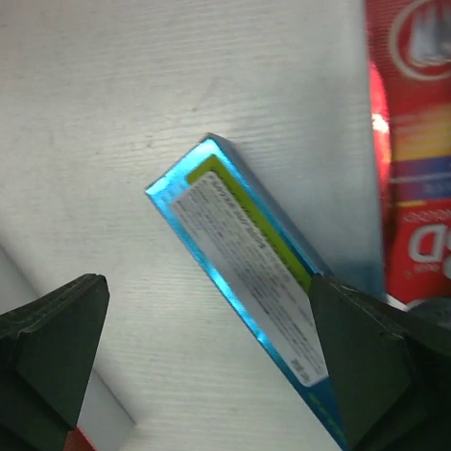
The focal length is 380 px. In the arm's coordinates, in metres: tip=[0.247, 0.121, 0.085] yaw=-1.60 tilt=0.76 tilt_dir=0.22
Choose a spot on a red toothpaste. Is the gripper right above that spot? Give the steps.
Red toothpaste: at (438, 52)
Going straight down, the gripper lands at: (224, 253)
Error right in the picture ≈ 0.093 m
Error up in the picture ≈ 0.094 m
Picture right, in the arm's axes = (cos(yaw), sin(yaw)) = (cos(-1.60), sin(-1.60)) = (-0.029, -1.000)
Picture up, in the arm's axes = (-sin(yaw), cos(yaw)) = (1.000, -0.029)
Move = error right · picture right + error up · picture up = 0.093 · (-0.029, -1.000) + 0.094 · (1.000, -0.029) = (0.091, -0.096) m
New position = tip + move = (0.247, 0.121) + (0.091, -0.096) = (0.338, 0.025) m
Length of the move = √(0.091² + (-0.096)²) = 0.132 m
Lined up (within 0.02 m)? 0.132 ≥ 0.02, so no
